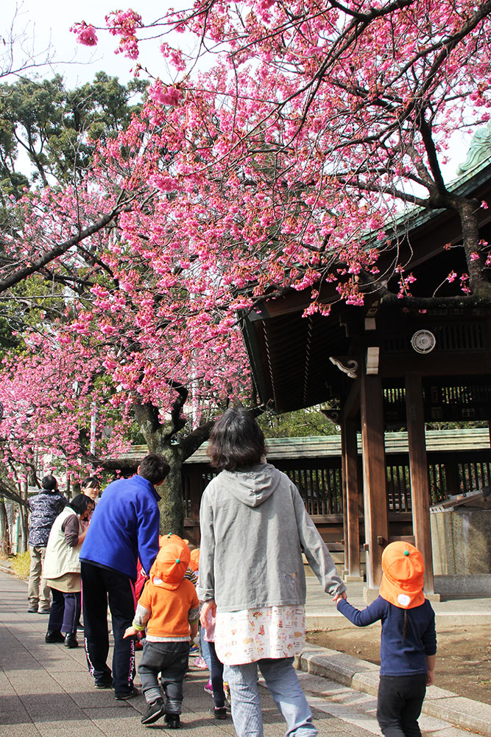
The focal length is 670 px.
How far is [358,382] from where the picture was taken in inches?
369

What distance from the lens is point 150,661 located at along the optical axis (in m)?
4.17

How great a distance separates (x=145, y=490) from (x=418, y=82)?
16.4ft

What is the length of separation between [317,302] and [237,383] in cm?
930

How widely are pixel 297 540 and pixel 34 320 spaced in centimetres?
1841

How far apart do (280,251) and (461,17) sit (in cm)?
286

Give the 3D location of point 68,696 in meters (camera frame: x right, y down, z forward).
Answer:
(-1.24, 2.28, 4.65)

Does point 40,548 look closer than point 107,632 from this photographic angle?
No

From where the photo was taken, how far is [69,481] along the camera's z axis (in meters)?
19.8

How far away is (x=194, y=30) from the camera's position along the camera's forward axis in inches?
217

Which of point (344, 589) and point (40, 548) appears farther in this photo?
point (40, 548)

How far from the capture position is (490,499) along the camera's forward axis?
10.4 metres

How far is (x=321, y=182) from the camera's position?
6527 millimetres

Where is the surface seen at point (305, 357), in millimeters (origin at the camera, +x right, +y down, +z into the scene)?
(943, -167, 10398)

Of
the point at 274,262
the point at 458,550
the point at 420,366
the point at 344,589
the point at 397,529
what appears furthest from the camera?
the point at 397,529

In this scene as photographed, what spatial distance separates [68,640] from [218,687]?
291 cm

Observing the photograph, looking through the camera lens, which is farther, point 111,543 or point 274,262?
point 274,262

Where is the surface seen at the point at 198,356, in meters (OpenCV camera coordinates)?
(-1.10, -0.28, 15.59)

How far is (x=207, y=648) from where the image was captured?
15.4 ft

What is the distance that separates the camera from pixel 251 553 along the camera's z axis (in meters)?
2.96

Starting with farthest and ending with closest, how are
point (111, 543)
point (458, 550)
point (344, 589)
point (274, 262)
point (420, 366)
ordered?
point (458, 550) → point (420, 366) → point (274, 262) → point (111, 543) → point (344, 589)

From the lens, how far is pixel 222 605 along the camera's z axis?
117 inches

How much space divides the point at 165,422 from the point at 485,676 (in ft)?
34.6
